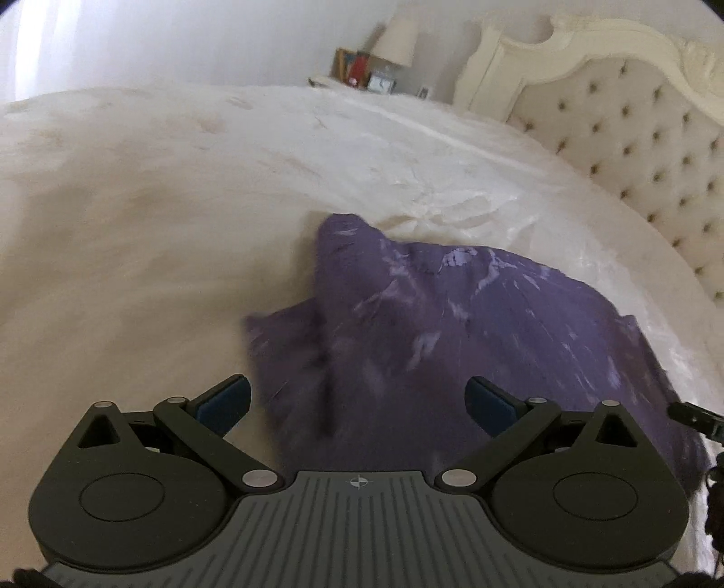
At what distance from the camera does pixel [467, 88] appear? Answer: roughly 1192 millimeters
Which is closer to the camera if you compare the white bed @ [135, 226] and pixel [112, 276]? Answer: pixel [112, 276]
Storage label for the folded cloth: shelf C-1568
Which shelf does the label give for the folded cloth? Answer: Shelf C-1568
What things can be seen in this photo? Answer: A bed, purple cloth, headboard, lamp and robot gripper
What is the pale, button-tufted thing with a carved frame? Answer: A headboard
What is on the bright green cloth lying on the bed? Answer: The cloth on the bed is purple with lighter markings, not bright green.
